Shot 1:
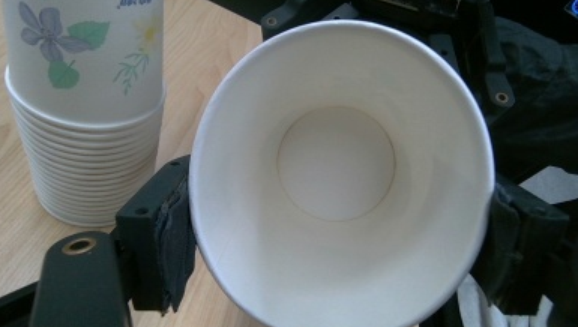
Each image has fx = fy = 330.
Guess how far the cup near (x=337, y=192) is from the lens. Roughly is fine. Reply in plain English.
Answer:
Depth: 14 centimeters.
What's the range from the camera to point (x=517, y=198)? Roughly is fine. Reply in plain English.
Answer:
That's 7 centimeters.
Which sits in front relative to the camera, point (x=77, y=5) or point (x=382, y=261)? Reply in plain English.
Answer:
Point (x=382, y=261), by the look of it.
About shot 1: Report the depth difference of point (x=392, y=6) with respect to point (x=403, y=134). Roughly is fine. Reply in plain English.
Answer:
The gap is 4 centimeters.
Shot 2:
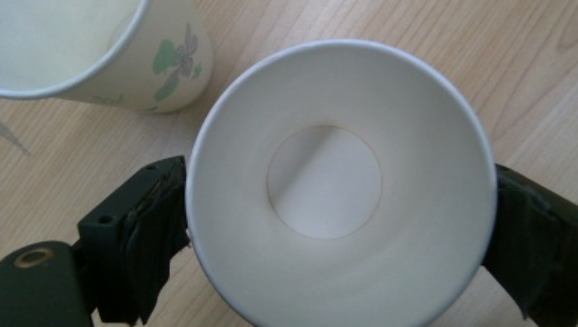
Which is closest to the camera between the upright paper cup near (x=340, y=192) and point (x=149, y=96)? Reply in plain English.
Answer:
The nearer one is point (x=149, y=96).
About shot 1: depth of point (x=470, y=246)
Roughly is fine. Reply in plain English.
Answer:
I'd estimate 8 centimeters.
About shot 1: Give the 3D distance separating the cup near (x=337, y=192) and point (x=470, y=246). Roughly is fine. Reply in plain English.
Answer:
Estimated: 6 centimeters.
